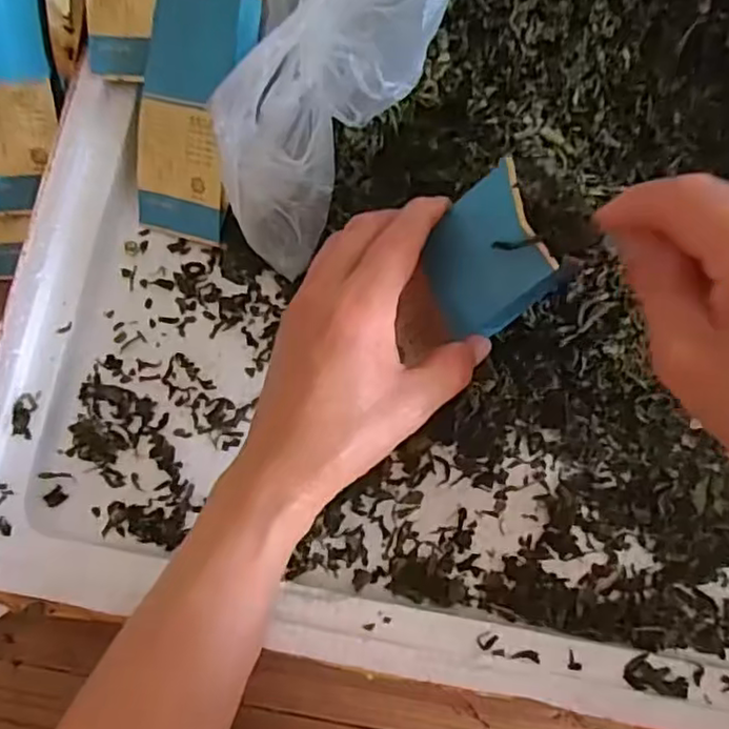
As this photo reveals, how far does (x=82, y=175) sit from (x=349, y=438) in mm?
228

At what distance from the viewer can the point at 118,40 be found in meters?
0.386

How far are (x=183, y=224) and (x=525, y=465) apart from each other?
233 mm

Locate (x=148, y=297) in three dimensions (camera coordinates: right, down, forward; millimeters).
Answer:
(-123, -36, 385)

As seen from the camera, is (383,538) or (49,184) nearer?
(383,538)

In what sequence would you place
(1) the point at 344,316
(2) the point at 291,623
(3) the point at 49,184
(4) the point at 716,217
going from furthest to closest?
(3) the point at 49,184
(2) the point at 291,623
(1) the point at 344,316
(4) the point at 716,217

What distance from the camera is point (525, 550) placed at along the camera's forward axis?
332 millimetres

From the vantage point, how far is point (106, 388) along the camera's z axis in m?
0.366

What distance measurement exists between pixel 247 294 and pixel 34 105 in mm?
158

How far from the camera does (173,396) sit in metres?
0.365

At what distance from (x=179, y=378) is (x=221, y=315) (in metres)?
0.042

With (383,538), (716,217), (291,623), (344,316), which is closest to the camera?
(716,217)

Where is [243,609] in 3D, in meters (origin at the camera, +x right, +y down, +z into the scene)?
(-0.052, 0.105, 0.272)

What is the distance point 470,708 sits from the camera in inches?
12.98

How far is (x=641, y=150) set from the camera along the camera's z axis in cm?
36.4

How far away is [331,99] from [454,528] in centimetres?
21.1

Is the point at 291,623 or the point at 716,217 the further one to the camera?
the point at 291,623

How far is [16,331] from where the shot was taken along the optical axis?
0.348 m

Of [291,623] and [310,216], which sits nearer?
[291,623]

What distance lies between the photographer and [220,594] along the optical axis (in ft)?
0.884

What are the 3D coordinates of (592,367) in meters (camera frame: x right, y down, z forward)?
(0.113, 0.004, 0.336)

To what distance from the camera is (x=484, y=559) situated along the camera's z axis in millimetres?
332

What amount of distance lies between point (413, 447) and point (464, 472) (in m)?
0.030
